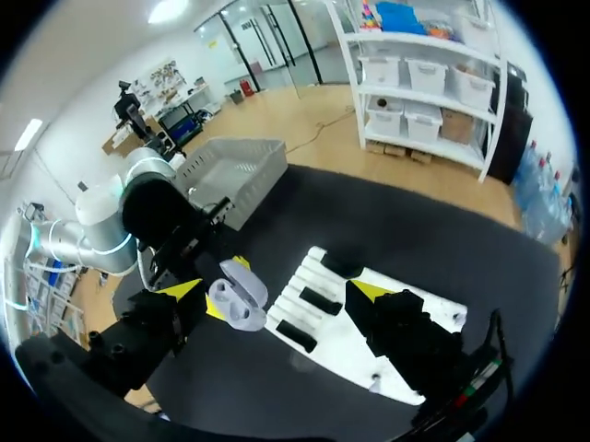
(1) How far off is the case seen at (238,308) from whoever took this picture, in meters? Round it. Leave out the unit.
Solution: 0.13
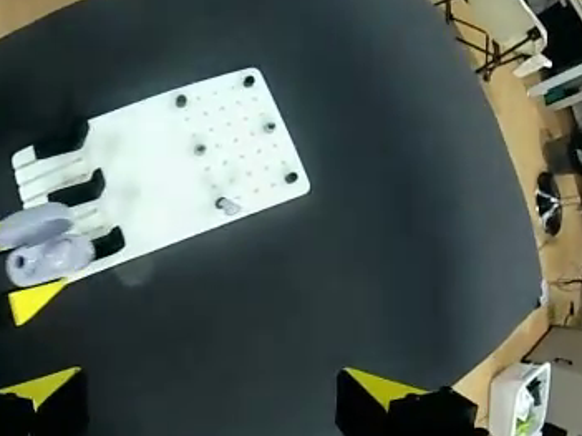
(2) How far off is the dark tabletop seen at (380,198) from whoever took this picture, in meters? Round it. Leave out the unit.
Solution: 0.41
